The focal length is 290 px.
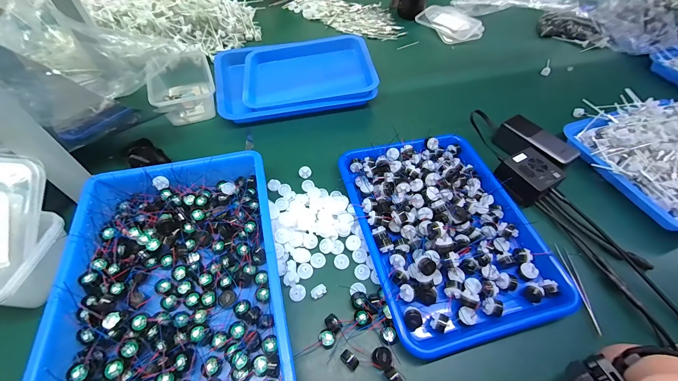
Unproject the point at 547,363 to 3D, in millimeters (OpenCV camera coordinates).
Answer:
(253, 210, 348)

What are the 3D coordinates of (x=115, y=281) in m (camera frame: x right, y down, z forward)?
(-0.278, 0.113, 0.358)

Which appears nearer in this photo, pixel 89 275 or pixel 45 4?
pixel 89 275

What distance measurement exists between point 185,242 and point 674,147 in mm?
811

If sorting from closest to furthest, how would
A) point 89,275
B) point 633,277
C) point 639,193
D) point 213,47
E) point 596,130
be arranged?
point 89,275
point 633,277
point 639,193
point 596,130
point 213,47

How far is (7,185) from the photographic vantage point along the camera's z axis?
357 mm

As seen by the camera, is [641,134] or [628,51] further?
[628,51]

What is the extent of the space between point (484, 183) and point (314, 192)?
289 millimetres

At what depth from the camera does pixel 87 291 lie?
0.345 meters

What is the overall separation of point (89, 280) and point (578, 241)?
680 millimetres

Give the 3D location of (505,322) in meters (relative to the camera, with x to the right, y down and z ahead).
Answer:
(0.206, 0.164, 0.357)

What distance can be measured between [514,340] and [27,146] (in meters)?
0.662

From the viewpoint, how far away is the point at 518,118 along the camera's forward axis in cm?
54.7

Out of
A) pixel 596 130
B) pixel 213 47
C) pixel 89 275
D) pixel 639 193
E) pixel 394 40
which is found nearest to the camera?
pixel 89 275

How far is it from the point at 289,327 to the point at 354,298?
90 mm

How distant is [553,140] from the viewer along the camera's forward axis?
51.8cm

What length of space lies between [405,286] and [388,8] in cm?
92.9

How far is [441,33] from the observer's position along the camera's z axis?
0.867 meters

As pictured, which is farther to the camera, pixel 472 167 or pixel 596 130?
pixel 596 130

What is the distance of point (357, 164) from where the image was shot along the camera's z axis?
0.508m

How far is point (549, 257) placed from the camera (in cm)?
40.4

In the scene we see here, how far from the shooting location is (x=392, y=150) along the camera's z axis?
502mm

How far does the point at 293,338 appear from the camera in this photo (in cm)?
35.9
